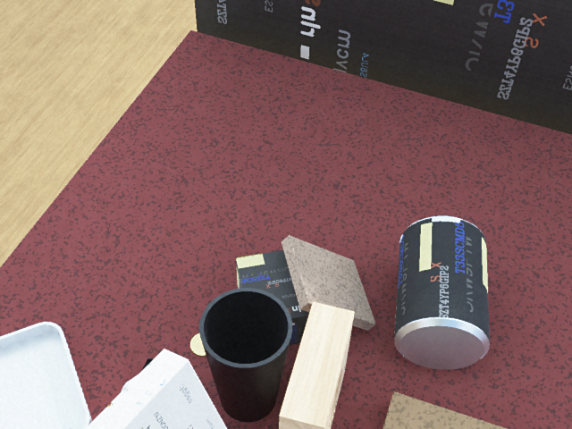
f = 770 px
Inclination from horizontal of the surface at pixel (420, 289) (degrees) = 36
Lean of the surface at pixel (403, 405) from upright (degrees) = 90
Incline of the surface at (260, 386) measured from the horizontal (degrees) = 85
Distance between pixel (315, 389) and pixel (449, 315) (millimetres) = 126
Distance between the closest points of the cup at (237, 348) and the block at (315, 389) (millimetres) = 7
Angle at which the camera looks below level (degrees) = 50
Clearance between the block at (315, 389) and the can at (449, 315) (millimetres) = 39
